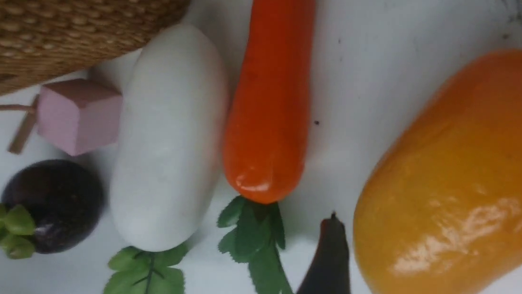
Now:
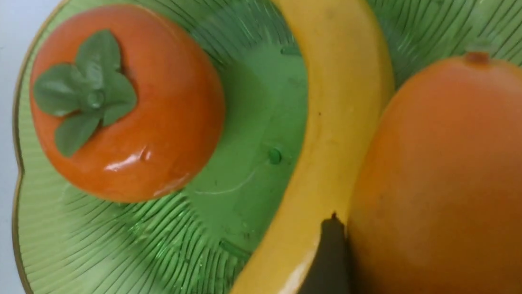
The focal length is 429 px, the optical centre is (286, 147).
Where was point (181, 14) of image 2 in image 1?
out of view
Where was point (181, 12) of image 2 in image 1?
out of view
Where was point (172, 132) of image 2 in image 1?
out of view
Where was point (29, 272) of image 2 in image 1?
out of view
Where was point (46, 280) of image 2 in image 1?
out of view
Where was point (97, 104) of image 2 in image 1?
out of view
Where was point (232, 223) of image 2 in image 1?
out of view
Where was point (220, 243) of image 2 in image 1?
out of view
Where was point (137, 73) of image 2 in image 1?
out of view
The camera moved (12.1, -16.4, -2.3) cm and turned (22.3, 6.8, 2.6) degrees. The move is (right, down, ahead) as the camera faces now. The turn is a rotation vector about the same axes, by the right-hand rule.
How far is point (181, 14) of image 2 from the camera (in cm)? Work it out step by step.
Same point in image 1: out of view, so can't triangulate
Depth by eye ≈ 22.4 cm
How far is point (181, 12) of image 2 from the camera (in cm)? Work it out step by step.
Same point in image 1: out of view, so can't triangulate
Depth by eye ≈ 22.4 cm
